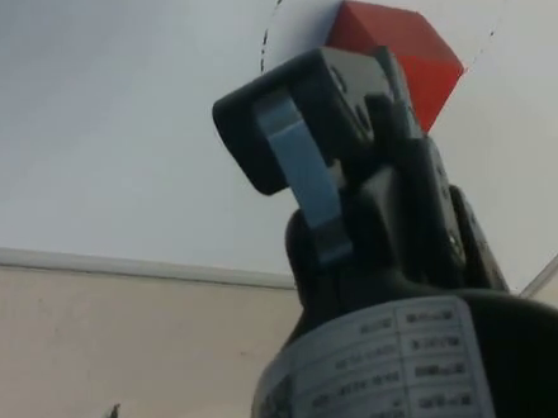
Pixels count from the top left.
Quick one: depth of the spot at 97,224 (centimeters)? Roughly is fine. 44 cm
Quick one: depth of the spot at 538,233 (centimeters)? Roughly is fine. 60 cm
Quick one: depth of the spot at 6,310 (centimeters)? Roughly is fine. 48 cm
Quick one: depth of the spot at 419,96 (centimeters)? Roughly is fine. 38 cm
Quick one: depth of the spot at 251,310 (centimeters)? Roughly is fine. 56 cm
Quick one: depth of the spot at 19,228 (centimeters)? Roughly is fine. 43 cm
